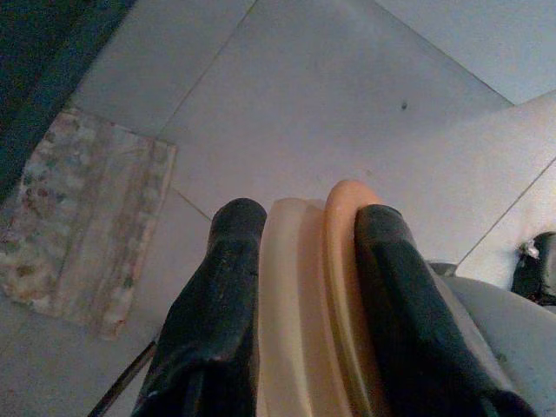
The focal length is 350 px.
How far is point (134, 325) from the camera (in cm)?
72.4
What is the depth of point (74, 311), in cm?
72.7
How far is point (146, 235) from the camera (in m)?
0.704
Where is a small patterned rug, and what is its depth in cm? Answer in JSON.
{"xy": [79, 209], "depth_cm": 71.3}
